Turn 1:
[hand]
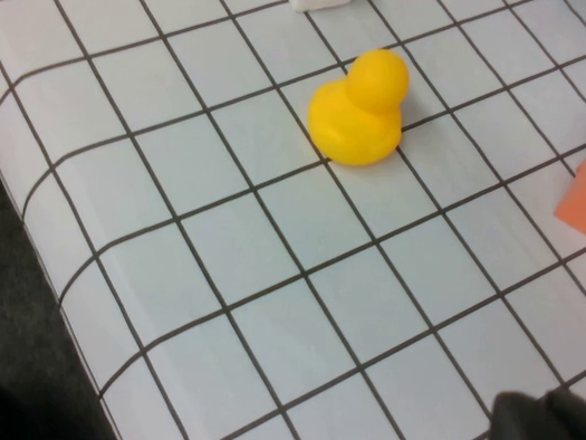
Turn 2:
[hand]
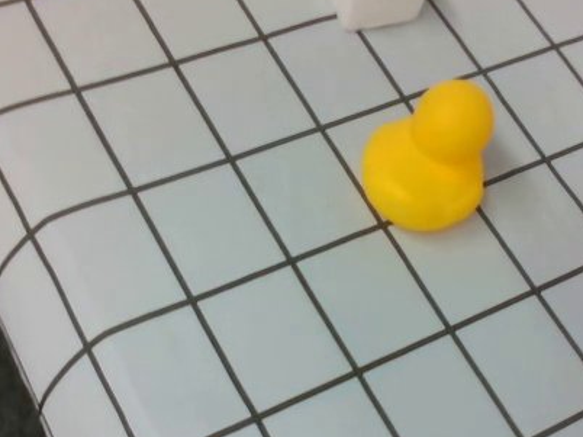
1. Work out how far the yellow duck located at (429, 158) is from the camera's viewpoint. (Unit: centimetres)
38.1
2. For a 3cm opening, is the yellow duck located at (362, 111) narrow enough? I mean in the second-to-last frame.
No.
